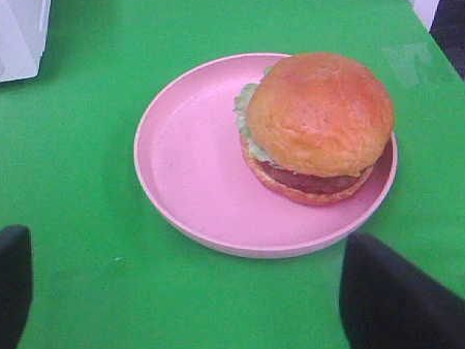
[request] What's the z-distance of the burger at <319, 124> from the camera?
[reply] 12.4 inches
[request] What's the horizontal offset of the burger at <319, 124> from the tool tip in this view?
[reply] right: 3.0 inches
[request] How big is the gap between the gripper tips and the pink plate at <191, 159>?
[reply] 12.3 inches
